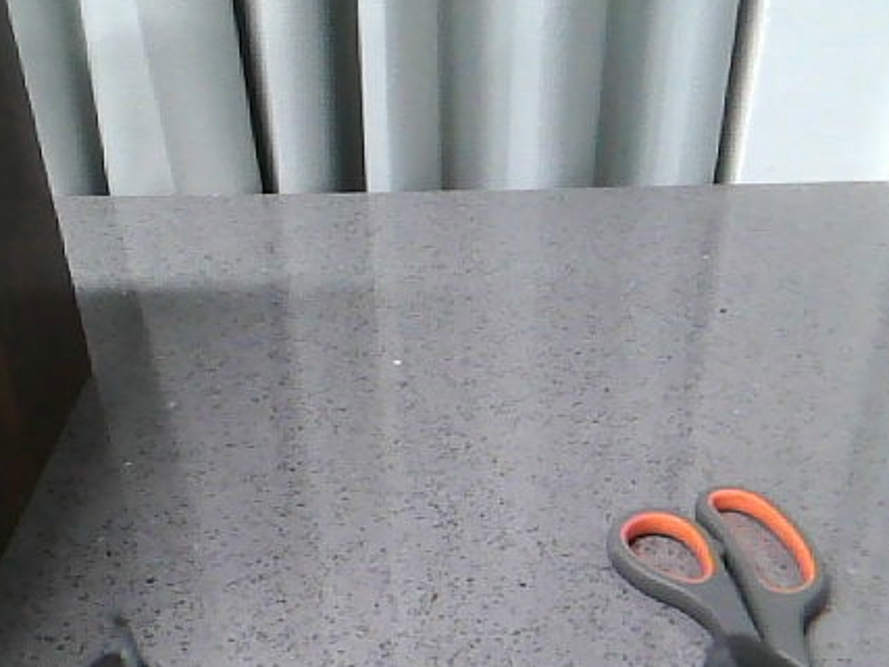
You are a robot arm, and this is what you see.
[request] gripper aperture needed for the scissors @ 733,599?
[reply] A grasp on the scissors @ 733,599 requires a jaw opening of about 82 mm.
